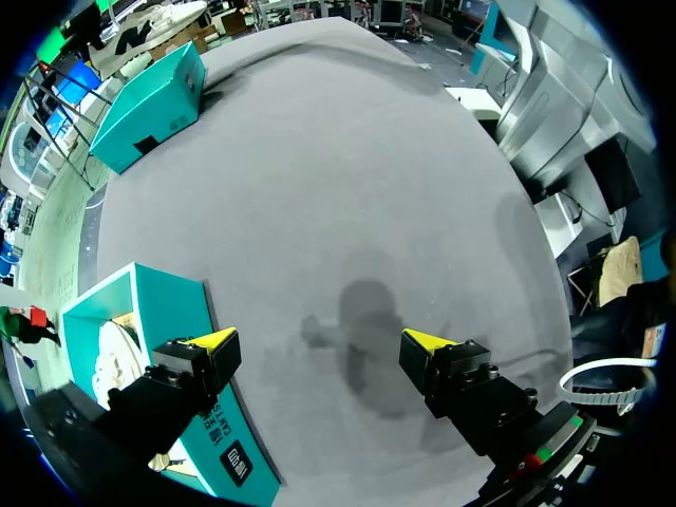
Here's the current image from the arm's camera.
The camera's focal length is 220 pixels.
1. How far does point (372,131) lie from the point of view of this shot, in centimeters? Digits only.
35.7
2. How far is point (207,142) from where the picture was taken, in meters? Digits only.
0.377
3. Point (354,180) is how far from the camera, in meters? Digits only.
0.331
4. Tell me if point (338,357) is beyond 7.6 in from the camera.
yes
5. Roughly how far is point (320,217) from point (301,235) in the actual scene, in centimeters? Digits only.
3.8
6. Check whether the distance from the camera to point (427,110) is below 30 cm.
no
